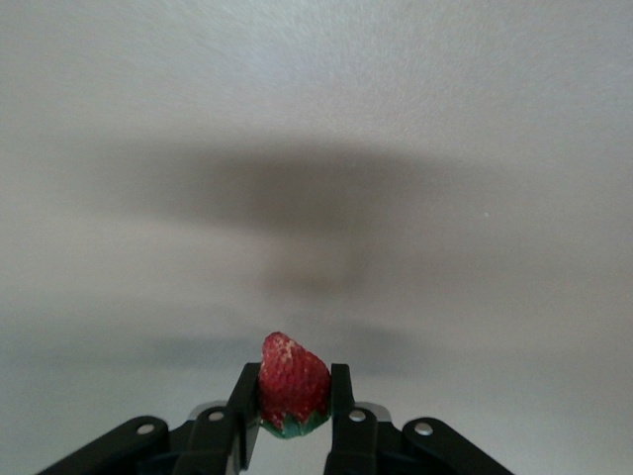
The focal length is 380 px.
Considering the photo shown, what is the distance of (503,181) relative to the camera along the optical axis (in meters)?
0.158

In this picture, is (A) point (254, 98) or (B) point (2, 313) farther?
(B) point (2, 313)

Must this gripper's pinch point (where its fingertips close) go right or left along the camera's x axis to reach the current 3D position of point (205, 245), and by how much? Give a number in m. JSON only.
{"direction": "left", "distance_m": 0.037}

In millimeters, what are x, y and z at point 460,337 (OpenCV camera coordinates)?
(69, 47, 186)

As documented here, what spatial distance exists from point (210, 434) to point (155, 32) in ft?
0.428

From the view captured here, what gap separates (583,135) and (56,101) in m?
0.201

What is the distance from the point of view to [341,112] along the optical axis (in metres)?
0.144

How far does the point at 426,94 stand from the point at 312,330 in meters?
0.112

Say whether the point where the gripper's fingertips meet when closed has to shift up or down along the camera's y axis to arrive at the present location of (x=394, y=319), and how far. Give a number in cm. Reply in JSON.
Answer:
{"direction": "up", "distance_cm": 2.6}

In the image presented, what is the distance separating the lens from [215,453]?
0.092 meters

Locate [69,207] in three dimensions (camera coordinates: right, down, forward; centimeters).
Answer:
(-9.9, -1.4, 15.0)

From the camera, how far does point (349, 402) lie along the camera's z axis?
0.423ft

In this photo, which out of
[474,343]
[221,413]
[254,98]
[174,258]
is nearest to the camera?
[221,413]

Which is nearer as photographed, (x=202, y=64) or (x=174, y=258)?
(x=202, y=64)

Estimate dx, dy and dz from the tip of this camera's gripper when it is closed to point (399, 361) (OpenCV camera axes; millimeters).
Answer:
(50, -3, 25)

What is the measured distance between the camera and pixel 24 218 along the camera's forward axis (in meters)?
0.151

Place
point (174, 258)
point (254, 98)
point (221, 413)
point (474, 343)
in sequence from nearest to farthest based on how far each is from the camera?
point (221, 413)
point (254, 98)
point (174, 258)
point (474, 343)

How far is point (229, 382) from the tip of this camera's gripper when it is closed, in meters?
0.041

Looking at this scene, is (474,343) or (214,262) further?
(474,343)

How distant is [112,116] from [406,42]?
4.33 inches

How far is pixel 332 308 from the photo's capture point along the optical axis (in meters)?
0.175

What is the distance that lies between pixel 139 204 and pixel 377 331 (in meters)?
0.118

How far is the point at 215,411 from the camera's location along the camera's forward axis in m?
0.119

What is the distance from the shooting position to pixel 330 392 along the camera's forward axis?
14.3cm

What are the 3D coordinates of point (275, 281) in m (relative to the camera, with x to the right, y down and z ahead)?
(-0.019, 0.017, 0.168)

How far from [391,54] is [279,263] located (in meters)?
0.092

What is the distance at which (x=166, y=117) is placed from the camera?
140 millimetres
